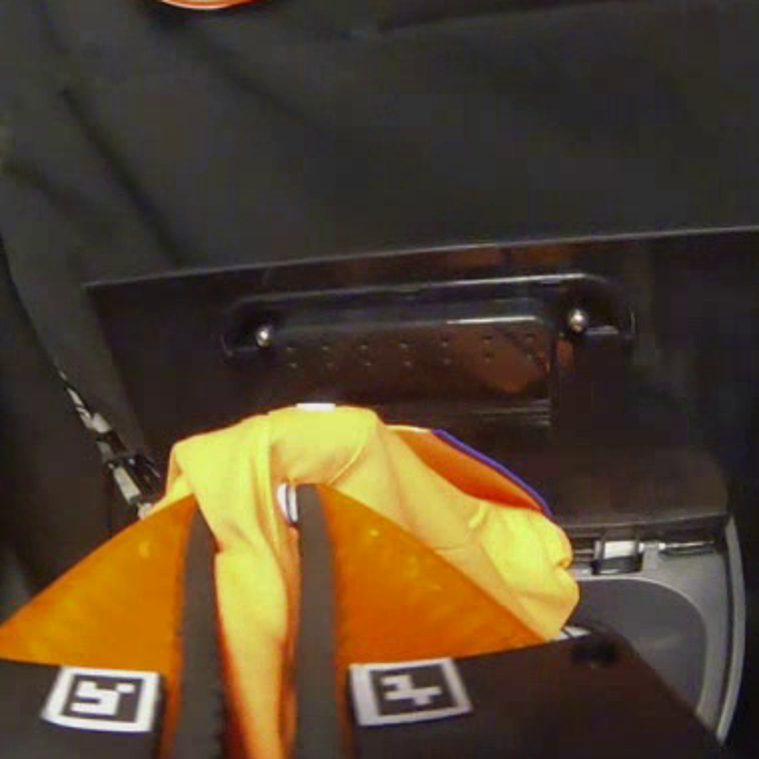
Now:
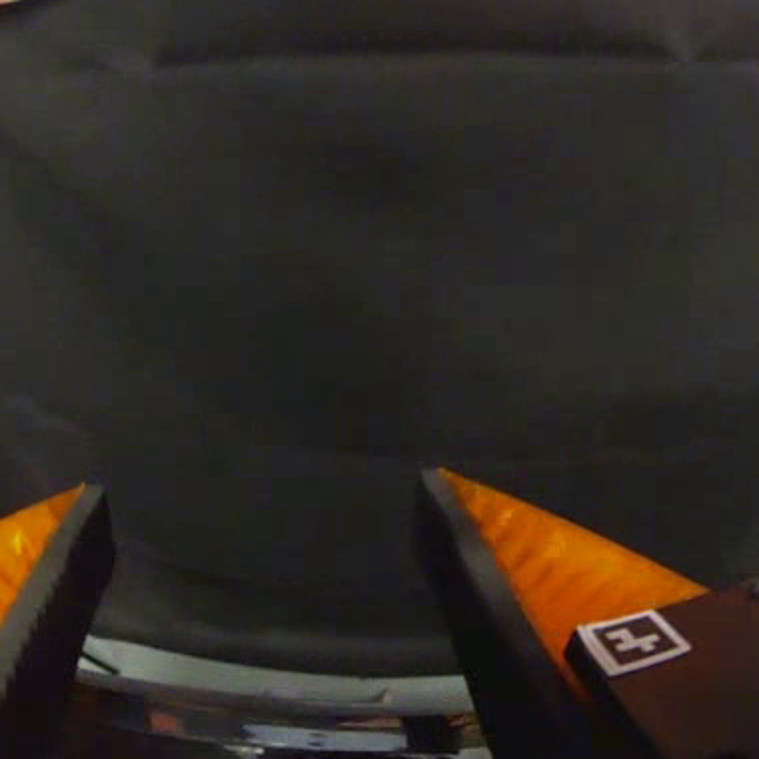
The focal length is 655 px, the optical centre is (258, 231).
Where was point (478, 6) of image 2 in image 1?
out of view
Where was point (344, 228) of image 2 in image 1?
[519, 135]
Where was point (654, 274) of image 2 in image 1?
[739, 152]
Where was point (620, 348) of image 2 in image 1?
[727, 215]
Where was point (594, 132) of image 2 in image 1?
[672, 50]
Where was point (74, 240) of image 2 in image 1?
[324, 166]
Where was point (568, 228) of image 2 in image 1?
[670, 121]
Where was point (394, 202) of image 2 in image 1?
[550, 112]
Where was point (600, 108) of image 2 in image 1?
[673, 33]
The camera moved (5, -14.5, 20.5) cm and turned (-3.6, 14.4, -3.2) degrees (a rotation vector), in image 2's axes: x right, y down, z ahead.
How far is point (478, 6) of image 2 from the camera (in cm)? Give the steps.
In image 1: out of view, so can't triangulate
Estimated depth ≈ 37.9 cm
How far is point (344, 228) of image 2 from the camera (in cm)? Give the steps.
In image 1: (519, 135)
Lens distortion: too large to triangulate
Estimated depth ≈ 48.0 cm
